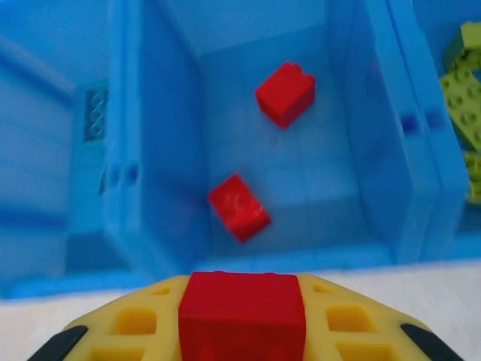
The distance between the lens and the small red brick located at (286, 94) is 24cm.
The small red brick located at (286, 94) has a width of 4cm.
